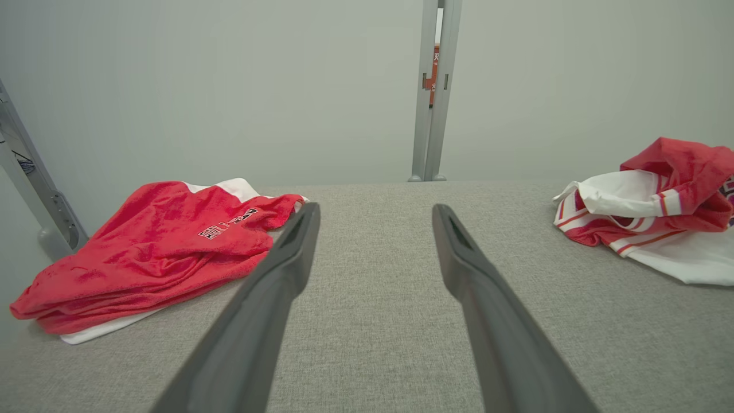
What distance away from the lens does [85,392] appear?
0.180m

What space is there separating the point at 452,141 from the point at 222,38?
57.5cm

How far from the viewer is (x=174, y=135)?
66.9cm

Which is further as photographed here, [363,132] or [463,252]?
[363,132]

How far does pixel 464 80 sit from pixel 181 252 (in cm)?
64.8

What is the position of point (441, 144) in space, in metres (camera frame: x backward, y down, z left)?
(-0.722, -0.137, -0.196)

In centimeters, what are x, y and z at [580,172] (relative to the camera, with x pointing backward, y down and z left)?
(-77.6, -7.3, -60.8)

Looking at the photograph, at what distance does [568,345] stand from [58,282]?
404 mm

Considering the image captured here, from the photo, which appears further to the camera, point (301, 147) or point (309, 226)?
point (301, 147)

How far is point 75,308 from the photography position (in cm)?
21.2

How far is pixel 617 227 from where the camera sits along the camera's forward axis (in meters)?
0.285

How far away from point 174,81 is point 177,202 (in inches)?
16.96

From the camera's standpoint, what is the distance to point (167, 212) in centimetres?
32.6

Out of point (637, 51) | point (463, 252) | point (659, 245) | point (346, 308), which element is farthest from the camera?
point (637, 51)

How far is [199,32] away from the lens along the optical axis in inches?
22.51

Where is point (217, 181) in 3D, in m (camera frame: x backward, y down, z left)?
(-0.734, -0.044, 0.388)

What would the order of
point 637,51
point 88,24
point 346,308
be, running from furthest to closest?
1. point 637,51
2. point 88,24
3. point 346,308

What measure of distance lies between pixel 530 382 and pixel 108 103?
88.3cm

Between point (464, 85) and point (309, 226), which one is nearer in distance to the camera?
point (309, 226)

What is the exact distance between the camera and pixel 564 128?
0.714 m

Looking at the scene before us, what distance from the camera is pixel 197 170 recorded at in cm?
71.5

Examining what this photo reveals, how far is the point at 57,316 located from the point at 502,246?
0.409 metres

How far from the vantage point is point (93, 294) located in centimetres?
21.1
